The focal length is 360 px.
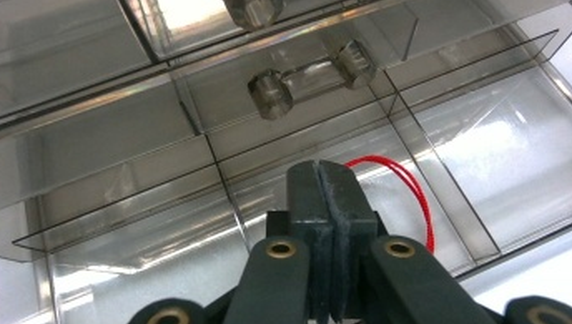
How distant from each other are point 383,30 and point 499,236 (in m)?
0.087

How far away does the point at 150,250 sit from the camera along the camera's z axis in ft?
0.444

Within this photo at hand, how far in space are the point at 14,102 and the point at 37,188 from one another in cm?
3.6

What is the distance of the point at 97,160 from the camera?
0.104 metres

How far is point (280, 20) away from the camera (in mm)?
86

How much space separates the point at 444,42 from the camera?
0.119 meters

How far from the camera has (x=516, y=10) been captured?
0.119 m

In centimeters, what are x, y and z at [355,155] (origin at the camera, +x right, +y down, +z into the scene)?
(2.8, -0.3, 14.8)

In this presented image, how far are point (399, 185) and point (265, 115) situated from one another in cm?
7.0

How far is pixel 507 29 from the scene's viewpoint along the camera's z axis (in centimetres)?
16.8

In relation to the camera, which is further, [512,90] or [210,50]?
[512,90]

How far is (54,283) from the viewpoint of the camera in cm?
13.2

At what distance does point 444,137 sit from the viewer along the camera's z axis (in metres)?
0.149

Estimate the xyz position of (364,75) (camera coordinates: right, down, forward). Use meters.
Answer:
(0.022, -0.024, 0.100)

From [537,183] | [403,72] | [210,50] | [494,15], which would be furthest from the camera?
[403,72]

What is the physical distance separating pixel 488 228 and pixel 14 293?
0.175 meters

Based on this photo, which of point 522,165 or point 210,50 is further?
point 522,165

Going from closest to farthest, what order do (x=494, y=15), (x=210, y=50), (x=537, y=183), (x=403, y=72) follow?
(x=210, y=50)
(x=494, y=15)
(x=537, y=183)
(x=403, y=72)

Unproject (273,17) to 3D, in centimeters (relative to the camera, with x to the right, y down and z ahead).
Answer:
(-0.2, -2.8, 6.9)

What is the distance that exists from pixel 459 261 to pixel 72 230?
146 millimetres

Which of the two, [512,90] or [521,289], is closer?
[521,289]

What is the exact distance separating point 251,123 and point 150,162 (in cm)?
4.5

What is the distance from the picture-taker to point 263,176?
5.73 inches
